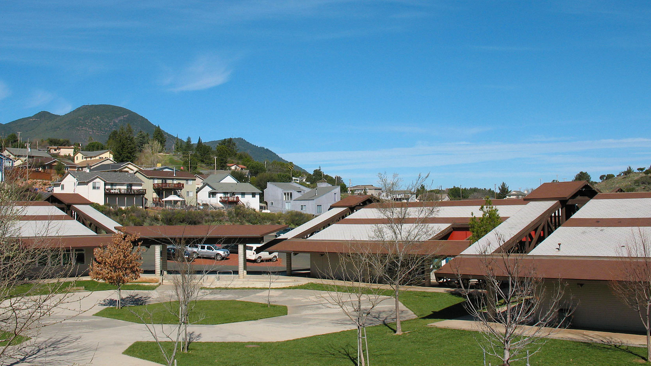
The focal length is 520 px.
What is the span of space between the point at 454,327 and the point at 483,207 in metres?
14.6

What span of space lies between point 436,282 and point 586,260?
14.2 meters

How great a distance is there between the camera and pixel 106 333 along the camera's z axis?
21.7 metres

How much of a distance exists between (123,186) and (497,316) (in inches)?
2779

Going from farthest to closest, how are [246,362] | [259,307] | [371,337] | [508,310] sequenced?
1. [259,307]
2. [371,337]
3. [246,362]
4. [508,310]

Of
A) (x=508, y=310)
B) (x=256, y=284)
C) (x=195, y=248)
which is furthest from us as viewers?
(x=195, y=248)

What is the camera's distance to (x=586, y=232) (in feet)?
82.3

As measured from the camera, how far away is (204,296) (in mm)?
31798

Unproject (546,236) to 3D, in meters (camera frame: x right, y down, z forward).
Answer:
(12.41, 3.02, 29.34)

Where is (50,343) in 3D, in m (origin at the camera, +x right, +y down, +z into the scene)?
(-10.52, 6.16, 19.39)

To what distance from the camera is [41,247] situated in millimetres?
18981

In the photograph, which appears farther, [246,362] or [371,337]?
[371,337]

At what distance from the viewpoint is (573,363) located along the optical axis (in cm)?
1608

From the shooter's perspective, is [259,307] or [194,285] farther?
[259,307]

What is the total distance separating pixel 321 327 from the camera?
22974 millimetres

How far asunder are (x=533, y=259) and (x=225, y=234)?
908 inches

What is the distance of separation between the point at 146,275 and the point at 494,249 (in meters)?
25.8

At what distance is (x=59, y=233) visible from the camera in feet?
117

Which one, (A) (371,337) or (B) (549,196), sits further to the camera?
(B) (549,196)

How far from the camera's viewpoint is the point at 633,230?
23892 mm

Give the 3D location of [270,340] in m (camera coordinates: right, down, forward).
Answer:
(-2.19, 6.29, 20.46)

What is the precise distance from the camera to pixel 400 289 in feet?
107

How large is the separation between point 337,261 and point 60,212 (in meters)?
22.8
